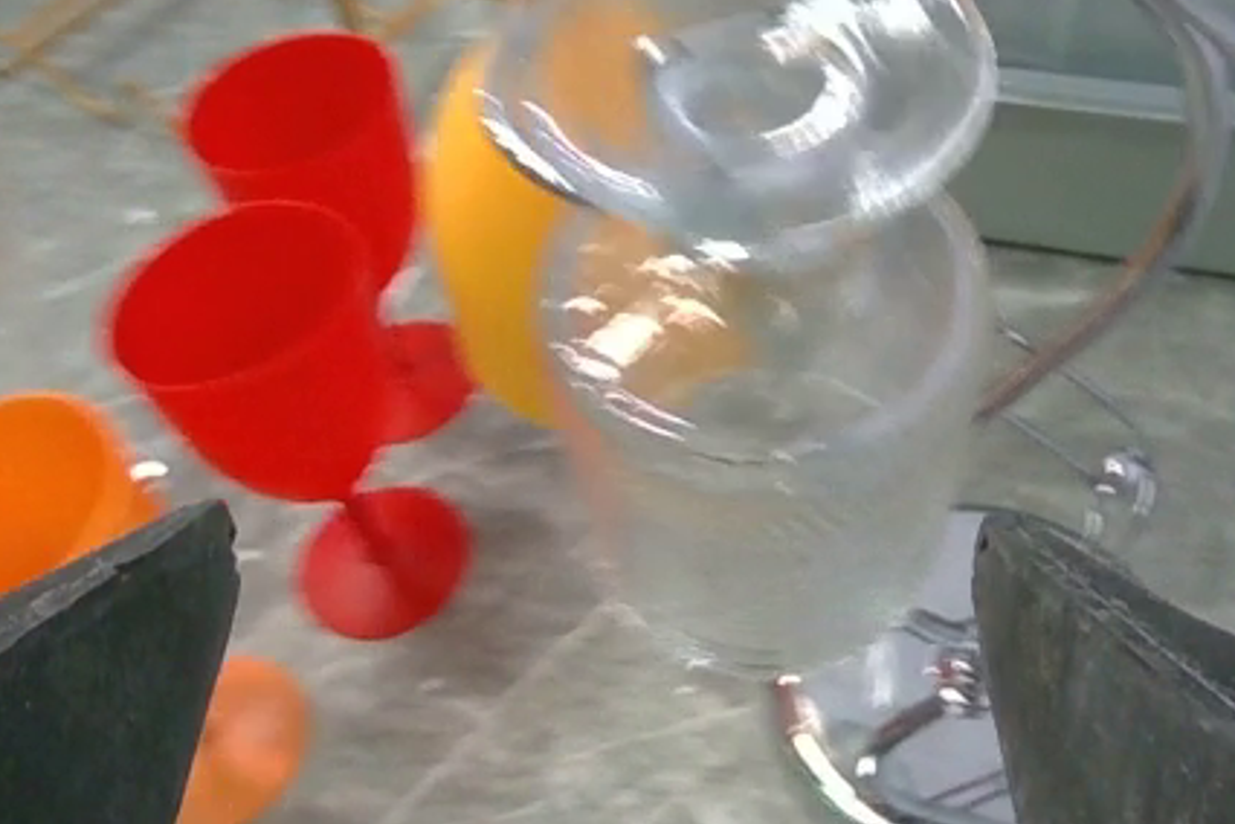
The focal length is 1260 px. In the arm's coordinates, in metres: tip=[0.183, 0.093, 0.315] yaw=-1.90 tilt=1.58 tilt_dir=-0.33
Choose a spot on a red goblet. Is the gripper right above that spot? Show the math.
Red goblet: at (242, 311)
Spot straight below the gripper: below the image
Gap right in the image ≈ -0.171 m
Gap up in the image ≈ 0.225 m
Image right, in the arm's axes = (cos(yaw), sin(yaw)) = (cos(-1.90), sin(-1.90)) = (-0.323, -0.946)
Image up, in the arm's axes = (-sin(yaw), cos(yaw)) = (0.946, -0.323)
Move = gap right × image right + gap up × image up = -0.171 × (-0.323, -0.946) + 0.225 × (0.946, -0.323) = (0.268, 0.089) m
Goal = tip + move = (0.183, 0.093) + (0.268, 0.089) = (0.451, 0.182) m
Distance to move = √(0.268² + 0.089²) = 0.282 m
Lined up (within 0.02 m)? 0.282 ≥ 0.02, so no
